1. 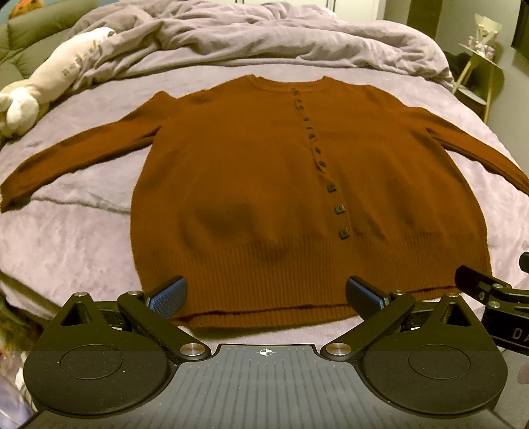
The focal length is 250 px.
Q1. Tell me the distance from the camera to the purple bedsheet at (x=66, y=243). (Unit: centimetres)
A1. roughly 24.5 cm

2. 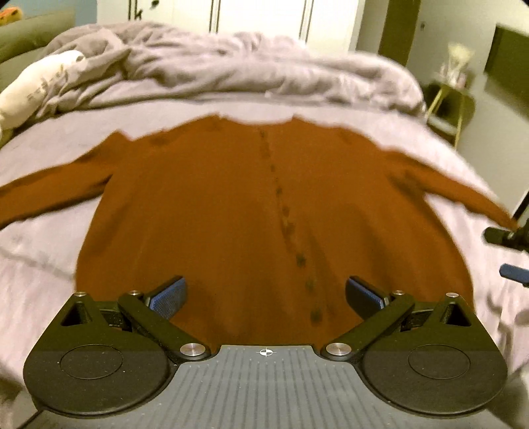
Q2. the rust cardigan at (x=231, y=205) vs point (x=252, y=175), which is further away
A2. point (x=252, y=175)

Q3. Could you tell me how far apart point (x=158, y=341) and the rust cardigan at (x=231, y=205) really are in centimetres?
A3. roughly 24.0 cm

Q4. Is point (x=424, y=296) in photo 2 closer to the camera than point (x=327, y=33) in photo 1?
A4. yes

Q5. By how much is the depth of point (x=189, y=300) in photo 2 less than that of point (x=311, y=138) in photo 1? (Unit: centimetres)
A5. 14.9 cm

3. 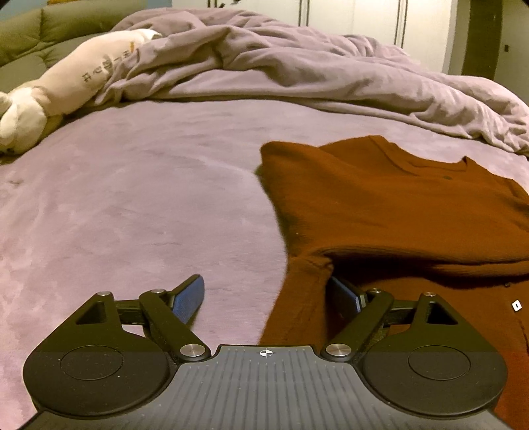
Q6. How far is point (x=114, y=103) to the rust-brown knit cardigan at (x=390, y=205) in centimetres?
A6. roughly 66.0 cm

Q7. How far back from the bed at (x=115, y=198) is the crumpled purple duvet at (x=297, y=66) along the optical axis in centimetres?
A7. roughly 22.3 cm

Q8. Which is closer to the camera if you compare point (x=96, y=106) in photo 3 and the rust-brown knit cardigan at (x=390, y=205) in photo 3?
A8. the rust-brown knit cardigan at (x=390, y=205) in photo 3

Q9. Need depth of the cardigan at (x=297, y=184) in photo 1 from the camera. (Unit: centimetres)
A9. roughly 28.0 cm

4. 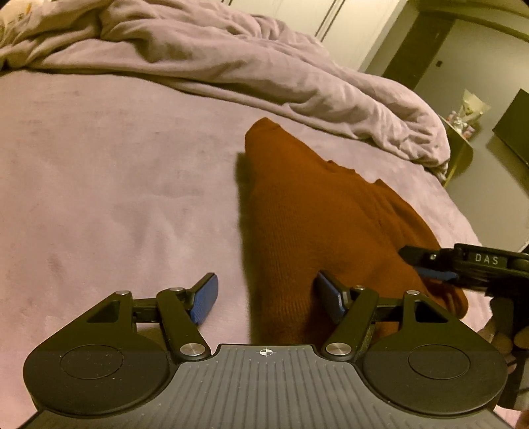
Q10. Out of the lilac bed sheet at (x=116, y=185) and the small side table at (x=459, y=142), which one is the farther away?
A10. the small side table

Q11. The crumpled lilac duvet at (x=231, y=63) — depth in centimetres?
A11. roughly 40.1 cm

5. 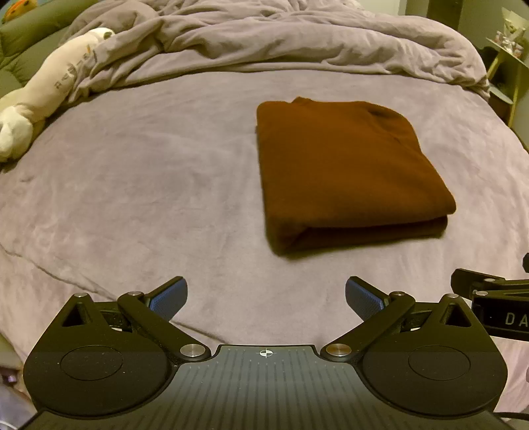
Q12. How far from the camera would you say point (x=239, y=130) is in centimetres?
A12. roughly 39.4 cm

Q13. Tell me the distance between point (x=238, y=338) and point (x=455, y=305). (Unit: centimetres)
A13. roughly 18.4 cm

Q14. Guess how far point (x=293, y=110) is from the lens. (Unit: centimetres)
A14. roughly 35.4 cm

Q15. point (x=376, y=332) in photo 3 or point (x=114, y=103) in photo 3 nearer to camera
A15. point (x=376, y=332) in photo 3

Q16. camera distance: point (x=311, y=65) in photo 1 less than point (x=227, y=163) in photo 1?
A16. no

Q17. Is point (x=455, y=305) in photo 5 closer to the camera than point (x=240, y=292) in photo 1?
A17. yes

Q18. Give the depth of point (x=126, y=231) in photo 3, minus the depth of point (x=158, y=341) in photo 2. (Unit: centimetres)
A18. 13.2 cm

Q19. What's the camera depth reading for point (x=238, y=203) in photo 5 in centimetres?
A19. roughly 30.0 cm

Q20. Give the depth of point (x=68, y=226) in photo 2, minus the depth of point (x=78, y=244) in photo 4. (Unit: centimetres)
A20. 10.6 cm

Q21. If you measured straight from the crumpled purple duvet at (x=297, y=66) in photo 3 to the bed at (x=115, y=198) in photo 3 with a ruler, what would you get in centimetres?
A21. roughly 44.0 cm

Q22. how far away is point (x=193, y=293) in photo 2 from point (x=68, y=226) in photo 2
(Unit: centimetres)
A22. roughly 21.4 cm

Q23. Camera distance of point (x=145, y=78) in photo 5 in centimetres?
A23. roughly 55.9 cm

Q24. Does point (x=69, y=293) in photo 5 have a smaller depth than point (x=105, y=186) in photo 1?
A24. yes

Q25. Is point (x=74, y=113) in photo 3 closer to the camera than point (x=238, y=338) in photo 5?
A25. no

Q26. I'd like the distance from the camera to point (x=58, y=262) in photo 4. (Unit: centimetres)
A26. roughly 13.2 cm

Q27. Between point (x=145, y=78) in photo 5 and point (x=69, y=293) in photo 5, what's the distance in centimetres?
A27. roughly 59.5 cm

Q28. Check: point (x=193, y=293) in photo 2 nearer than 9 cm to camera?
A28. no

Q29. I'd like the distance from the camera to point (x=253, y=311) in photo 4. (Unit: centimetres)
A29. roughly 16.6 cm

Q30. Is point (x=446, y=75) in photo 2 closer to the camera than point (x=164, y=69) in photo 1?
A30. no

